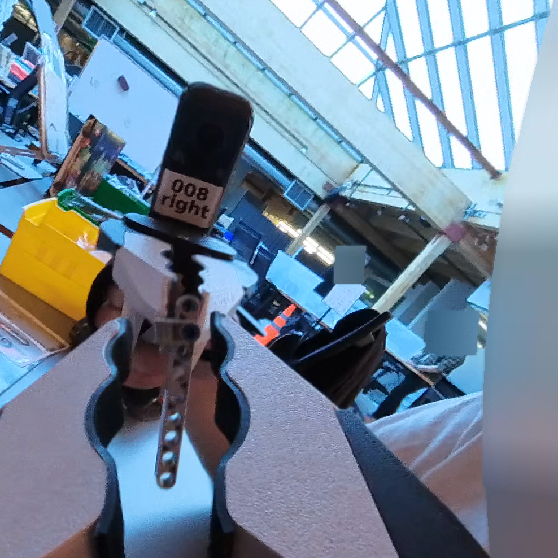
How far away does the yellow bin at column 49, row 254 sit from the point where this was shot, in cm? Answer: approximately 59.9 centimetres
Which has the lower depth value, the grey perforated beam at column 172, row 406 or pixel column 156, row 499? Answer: the grey perforated beam at column 172, row 406
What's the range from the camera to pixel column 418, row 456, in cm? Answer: approximately 40.4 centimetres
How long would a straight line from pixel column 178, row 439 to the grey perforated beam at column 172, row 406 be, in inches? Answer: approximately 0.5 inches
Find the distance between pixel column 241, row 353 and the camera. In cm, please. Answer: approximately 11.2 centimetres
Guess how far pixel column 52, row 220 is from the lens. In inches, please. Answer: approximately 30.0 inches
